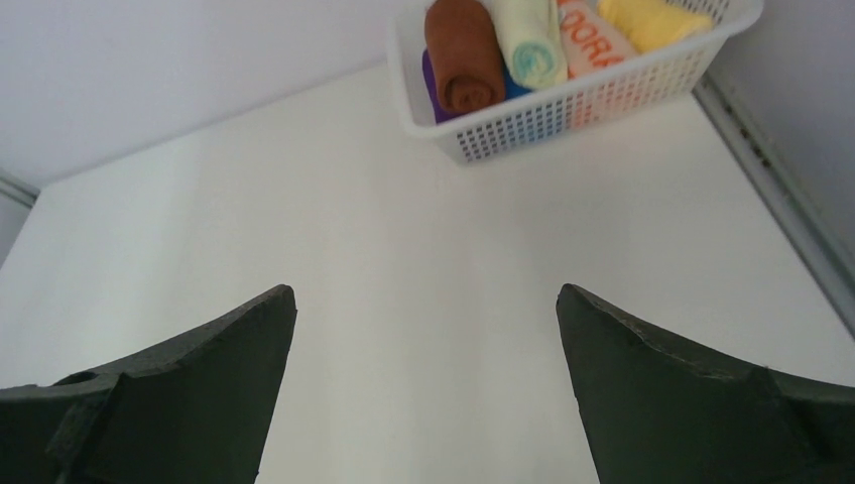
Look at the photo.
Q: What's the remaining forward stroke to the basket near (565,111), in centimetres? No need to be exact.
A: about 31 cm
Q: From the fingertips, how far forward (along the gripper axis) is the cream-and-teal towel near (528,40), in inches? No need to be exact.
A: about 14 in
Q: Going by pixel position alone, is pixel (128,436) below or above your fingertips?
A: below
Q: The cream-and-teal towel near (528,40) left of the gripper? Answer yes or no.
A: no
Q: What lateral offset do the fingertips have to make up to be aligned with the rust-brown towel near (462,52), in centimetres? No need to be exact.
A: right: 3 cm
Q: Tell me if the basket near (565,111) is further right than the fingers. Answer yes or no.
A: yes
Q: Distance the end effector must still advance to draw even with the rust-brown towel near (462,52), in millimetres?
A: about 353 mm
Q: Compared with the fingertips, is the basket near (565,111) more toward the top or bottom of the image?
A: top
